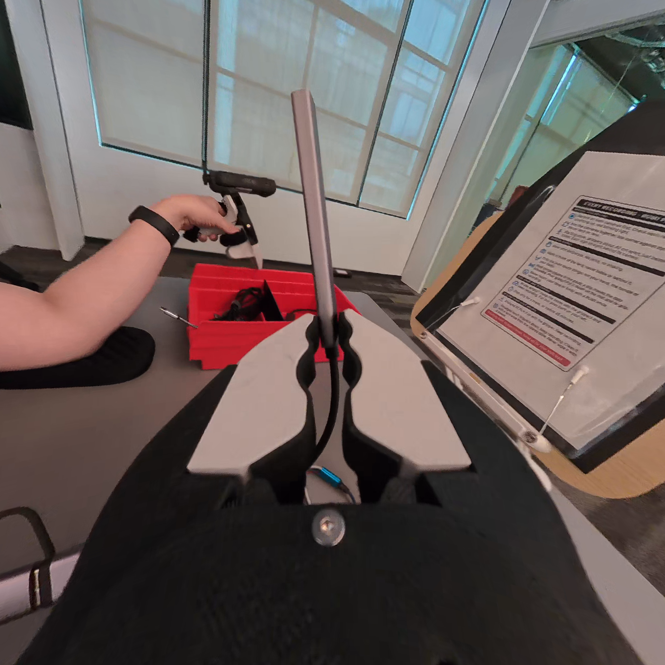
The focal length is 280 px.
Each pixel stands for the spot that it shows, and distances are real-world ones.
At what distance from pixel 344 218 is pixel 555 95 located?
292.4 centimetres

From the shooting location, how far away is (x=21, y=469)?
0.278 meters

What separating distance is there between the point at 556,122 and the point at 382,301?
326.6 centimetres

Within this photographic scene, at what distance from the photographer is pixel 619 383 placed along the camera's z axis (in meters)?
0.270

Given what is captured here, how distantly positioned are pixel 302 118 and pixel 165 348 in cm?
46.3

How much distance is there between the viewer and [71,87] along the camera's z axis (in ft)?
6.119

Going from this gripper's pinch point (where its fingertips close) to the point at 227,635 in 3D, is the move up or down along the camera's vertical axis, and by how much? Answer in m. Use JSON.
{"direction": "down", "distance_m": 0.049}

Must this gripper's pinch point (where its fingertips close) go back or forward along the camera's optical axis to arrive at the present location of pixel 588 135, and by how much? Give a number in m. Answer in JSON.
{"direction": "forward", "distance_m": 3.630}

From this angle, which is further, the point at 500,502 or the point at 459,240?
the point at 459,240

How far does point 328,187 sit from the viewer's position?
9.505ft

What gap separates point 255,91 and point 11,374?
9.252 feet

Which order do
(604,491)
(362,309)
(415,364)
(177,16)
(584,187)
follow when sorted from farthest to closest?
(177,16), (362,309), (584,187), (604,491), (415,364)

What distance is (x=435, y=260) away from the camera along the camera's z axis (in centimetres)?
360.0

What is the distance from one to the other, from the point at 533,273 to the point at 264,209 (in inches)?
109.59

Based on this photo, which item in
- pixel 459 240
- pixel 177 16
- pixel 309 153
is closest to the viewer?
pixel 309 153

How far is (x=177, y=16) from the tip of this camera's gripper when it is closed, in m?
3.010

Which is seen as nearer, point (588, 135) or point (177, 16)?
point (177, 16)

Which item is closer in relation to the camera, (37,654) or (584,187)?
(37,654)

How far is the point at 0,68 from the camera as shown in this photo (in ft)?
2.803

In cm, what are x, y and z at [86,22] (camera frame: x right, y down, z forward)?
(-158.5, -199.7, 179.7)

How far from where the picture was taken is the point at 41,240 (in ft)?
6.699

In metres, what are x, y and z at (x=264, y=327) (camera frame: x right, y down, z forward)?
(-0.108, -0.007, 0.441)

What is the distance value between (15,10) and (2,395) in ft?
7.876

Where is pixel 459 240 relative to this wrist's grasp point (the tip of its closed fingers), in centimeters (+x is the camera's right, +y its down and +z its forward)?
(154.8, -110.6, 324.5)

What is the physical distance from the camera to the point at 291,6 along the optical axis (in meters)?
2.103

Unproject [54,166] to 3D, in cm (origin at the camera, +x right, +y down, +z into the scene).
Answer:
(-181.5, -108.5, 182.2)

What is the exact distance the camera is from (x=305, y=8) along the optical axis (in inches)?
84.13
